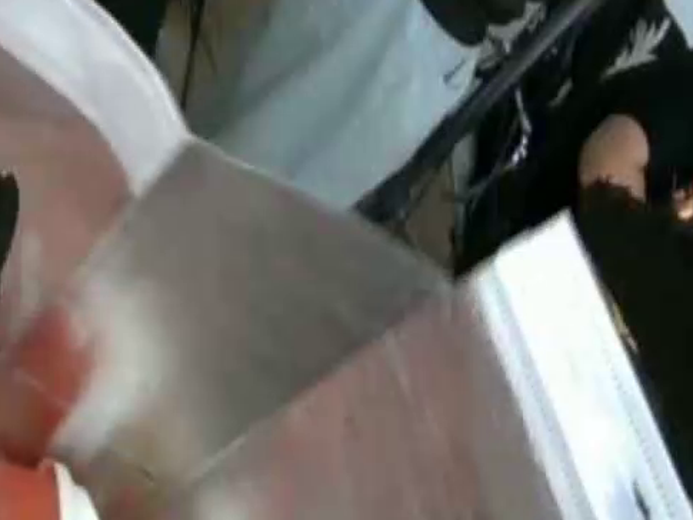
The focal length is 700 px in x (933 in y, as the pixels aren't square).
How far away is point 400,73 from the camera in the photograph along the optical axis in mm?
930

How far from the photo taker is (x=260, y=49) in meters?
1.00

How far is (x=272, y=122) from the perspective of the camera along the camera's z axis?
3.271 ft

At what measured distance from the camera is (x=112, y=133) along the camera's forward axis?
0.608 feet

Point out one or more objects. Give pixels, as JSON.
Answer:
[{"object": "foil-lined bag", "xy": [306, 429]}]

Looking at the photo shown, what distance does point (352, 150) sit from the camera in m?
0.99
